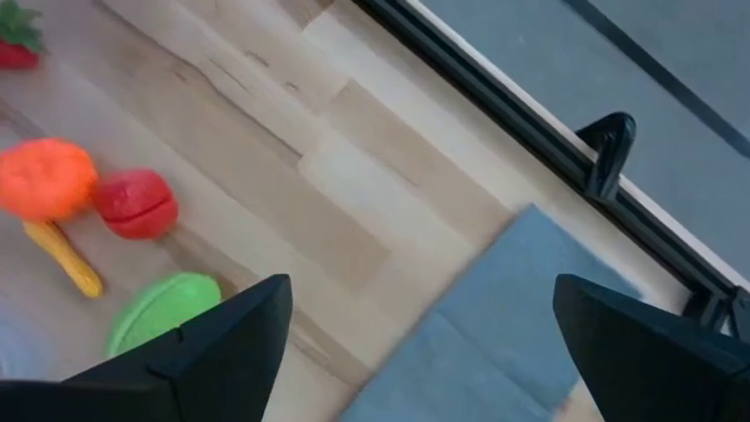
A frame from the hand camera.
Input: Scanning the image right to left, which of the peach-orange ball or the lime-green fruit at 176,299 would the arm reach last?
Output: The peach-orange ball
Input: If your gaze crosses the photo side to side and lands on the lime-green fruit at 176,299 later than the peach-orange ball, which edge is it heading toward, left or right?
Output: Right
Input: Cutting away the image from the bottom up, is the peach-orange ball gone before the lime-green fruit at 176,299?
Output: No
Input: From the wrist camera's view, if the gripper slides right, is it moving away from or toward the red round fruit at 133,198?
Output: Away from
